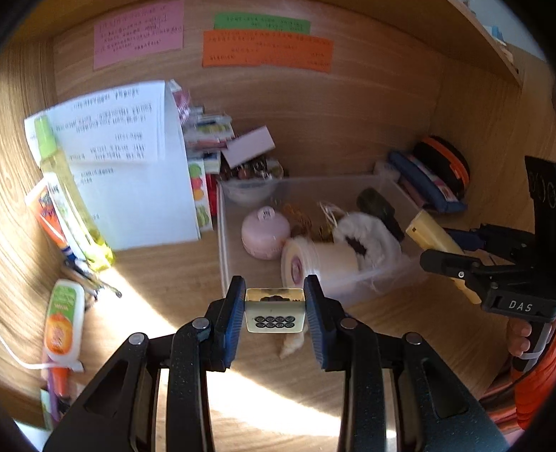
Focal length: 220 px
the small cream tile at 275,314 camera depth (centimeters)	11
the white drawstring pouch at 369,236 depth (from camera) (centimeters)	24
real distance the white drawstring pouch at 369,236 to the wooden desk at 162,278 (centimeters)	25
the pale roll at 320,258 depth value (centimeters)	20
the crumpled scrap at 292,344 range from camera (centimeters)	19
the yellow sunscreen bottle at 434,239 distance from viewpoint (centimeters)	14
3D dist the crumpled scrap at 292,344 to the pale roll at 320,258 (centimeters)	9
